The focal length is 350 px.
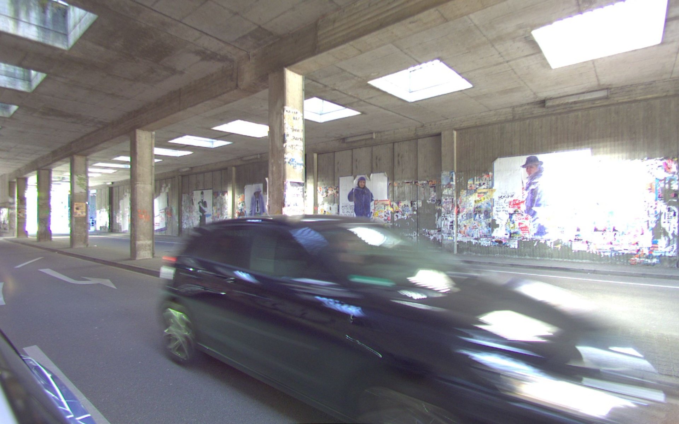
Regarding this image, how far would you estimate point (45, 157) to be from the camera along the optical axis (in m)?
19.4

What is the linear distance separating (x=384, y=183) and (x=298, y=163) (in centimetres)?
868

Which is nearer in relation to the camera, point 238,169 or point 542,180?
point 542,180

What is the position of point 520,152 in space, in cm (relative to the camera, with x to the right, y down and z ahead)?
(611, -188, 1160)

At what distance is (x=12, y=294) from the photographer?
700 centimetres

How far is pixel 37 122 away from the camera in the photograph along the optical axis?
1275 cm

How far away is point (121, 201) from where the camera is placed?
3484 centimetres

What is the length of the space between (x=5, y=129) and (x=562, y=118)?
2000 centimetres

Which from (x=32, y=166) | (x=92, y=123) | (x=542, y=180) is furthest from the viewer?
(x=32, y=166)

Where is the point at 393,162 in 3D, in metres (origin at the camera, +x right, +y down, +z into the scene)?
(2.49, -1.98, 14.81)

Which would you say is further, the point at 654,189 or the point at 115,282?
the point at 654,189

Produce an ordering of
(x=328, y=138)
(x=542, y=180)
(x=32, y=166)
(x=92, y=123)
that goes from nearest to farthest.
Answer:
1. (x=542, y=180)
2. (x=92, y=123)
3. (x=328, y=138)
4. (x=32, y=166)

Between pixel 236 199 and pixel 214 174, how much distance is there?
315 centimetres

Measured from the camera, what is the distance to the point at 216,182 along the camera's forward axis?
933 inches

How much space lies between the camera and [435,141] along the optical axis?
1356cm

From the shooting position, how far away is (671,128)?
929cm

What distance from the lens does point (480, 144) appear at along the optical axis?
12.4 meters

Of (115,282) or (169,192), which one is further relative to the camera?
(169,192)

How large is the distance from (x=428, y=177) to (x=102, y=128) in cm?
1257

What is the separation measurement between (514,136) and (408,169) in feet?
13.2

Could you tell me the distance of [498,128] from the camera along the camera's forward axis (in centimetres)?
1205

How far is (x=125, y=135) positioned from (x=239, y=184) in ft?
32.7

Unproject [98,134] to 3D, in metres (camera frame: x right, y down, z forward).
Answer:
(-9.01, -2.84, 13.50)
